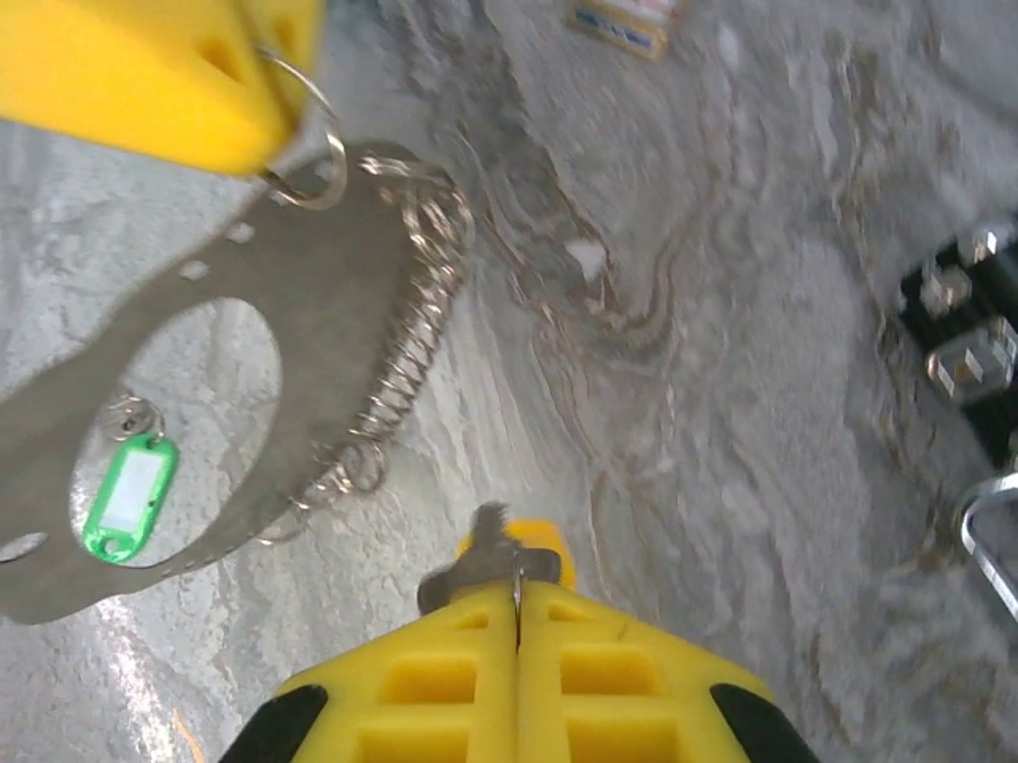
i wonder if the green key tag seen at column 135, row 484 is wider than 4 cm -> no
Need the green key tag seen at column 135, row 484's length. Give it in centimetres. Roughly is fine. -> 5 cm end to end.
